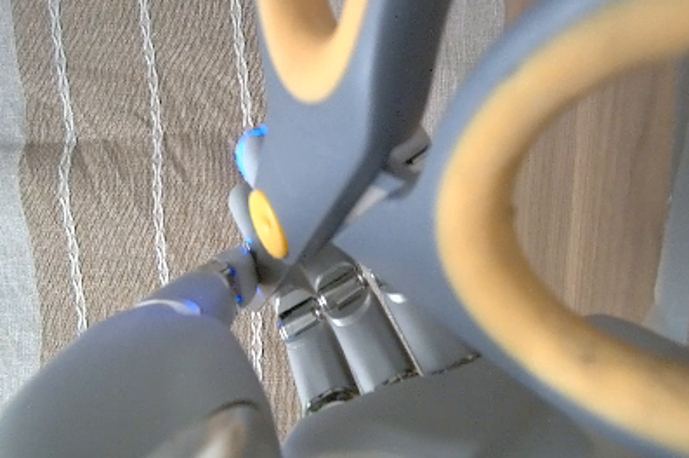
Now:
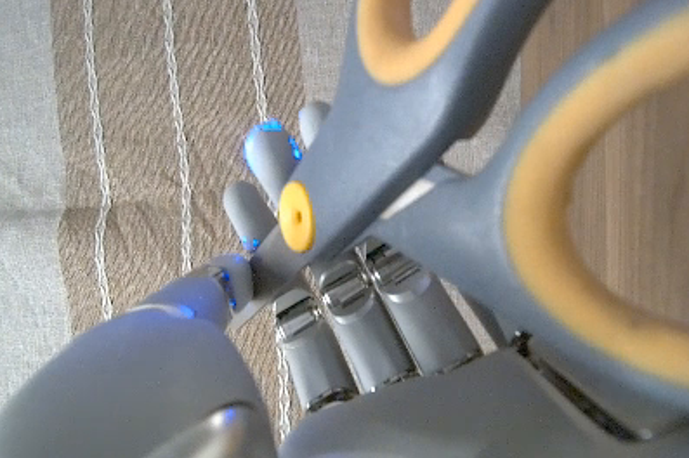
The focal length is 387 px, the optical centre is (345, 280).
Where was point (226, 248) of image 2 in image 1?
[201, 196]
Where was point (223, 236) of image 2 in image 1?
[196, 182]
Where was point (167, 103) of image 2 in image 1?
[137, 35]
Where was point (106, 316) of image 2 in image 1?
[73, 259]
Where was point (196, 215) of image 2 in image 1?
[169, 158]
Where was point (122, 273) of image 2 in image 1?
[89, 214]
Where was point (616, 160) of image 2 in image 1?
[587, 115]
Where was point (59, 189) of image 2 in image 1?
[19, 122]
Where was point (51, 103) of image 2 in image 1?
[6, 25]
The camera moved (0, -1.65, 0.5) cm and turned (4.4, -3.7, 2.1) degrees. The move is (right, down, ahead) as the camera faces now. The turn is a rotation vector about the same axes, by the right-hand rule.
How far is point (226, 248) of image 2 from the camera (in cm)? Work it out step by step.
Match in image 1: (201, 196)
Lens distortion: small, but non-square pixels can throw off triangulation
Depth ≈ 45.9 cm
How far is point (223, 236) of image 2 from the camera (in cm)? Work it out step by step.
Match in image 1: (196, 182)
Lens distortion: small, but non-square pixels can throw off triangulation
Depth ≈ 46.1 cm
